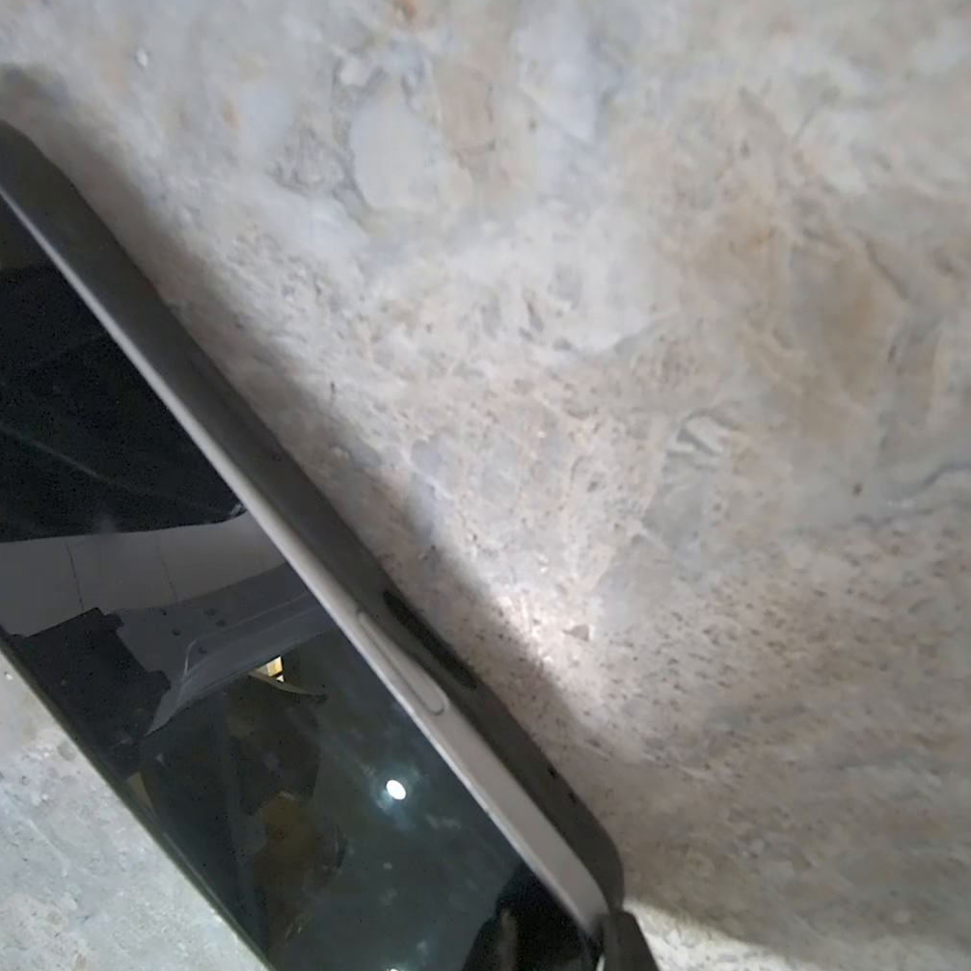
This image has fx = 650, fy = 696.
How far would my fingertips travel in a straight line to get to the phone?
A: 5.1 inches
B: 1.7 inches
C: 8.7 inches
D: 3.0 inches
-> B: 1.7 inches
